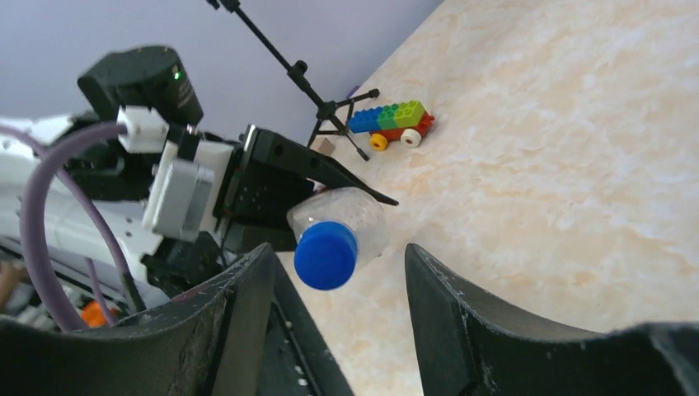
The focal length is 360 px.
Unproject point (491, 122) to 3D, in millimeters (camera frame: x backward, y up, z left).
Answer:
(-450, 99, -180)

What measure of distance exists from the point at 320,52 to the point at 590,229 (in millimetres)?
639

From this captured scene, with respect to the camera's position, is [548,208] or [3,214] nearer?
[548,208]

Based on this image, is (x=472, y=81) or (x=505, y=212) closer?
(x=505, y=212)

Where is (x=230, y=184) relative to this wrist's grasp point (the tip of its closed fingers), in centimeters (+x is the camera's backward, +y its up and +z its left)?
(-9.1, 3.1, 7.7)

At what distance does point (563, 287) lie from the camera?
0.925ft

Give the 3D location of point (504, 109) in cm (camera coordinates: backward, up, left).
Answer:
(-45.0, 11.5, -19.7)

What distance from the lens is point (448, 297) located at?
90 mm

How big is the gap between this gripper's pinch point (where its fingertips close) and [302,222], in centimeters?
9.4

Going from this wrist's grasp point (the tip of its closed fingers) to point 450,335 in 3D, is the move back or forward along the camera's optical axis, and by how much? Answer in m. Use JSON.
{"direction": "back", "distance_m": 0.063}

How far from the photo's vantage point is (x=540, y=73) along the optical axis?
0.450m

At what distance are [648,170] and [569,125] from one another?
9.5 cm

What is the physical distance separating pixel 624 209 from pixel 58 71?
79.5 centimetres

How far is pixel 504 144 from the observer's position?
1.360ft

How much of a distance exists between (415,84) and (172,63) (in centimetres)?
46.1

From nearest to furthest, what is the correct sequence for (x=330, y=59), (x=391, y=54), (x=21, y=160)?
(x=21, y=160)
(x=330, y=59)
(x=391, y=54)

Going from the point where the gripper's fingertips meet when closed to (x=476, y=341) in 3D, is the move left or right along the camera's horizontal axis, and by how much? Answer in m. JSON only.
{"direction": "right", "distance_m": 0.029}

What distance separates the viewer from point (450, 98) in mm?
537

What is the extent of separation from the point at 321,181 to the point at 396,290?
175mm

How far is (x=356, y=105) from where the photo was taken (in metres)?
0.720

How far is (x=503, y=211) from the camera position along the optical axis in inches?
14.18

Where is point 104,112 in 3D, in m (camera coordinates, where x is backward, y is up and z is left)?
(-0.257, 0.064, 0.179)

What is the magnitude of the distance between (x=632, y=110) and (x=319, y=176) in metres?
0.312

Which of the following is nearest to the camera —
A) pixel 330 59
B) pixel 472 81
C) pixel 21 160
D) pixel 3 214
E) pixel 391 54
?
pixel 21 160

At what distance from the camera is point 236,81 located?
0.707 meters

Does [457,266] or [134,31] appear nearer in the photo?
[457,266]

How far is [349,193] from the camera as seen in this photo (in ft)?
0.833
